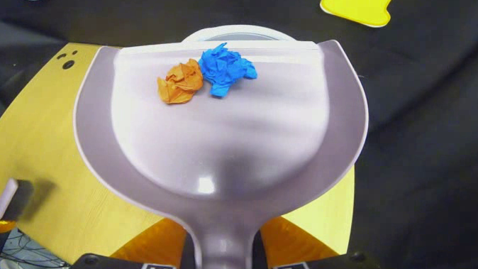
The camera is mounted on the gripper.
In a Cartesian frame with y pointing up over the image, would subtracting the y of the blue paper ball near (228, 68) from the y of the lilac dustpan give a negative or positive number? negative
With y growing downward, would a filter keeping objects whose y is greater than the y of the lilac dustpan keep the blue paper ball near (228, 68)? no
